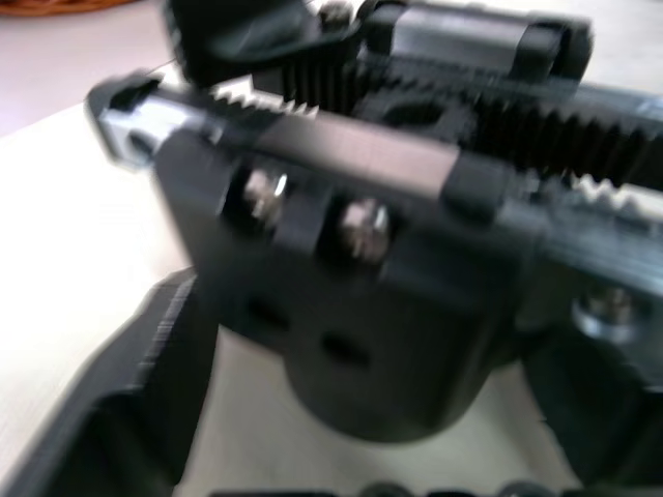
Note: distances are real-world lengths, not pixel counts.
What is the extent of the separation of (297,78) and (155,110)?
27 millimetres

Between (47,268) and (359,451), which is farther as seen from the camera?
(47,268)

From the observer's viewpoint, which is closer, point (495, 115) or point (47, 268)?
point (495, 115)

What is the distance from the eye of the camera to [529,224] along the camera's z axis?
1.83 inches

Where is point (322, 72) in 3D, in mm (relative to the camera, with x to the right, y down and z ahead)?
(-2, -33, 76)

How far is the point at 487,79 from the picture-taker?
7.1 centimetres

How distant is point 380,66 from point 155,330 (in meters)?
0.060

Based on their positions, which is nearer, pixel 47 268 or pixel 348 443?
pixel 348 443

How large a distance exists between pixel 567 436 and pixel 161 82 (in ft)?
0.292

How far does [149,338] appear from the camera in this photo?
6.2 centimetres

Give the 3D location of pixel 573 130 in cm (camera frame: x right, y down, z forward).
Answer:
(3.9, -2.0, 6.6)

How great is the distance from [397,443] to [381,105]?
0.063 metres

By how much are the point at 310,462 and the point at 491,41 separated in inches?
3.34

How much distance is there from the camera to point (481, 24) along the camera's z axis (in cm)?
7.2

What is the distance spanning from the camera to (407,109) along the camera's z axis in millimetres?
66

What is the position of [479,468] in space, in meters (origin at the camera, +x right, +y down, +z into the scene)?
(0.028, 0.041, 0.078)

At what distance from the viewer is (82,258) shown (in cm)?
11.7

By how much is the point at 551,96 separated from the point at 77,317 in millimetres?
115

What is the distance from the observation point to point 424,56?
0.076m

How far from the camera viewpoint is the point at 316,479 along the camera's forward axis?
0.256ft

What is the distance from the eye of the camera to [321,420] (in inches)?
3.29
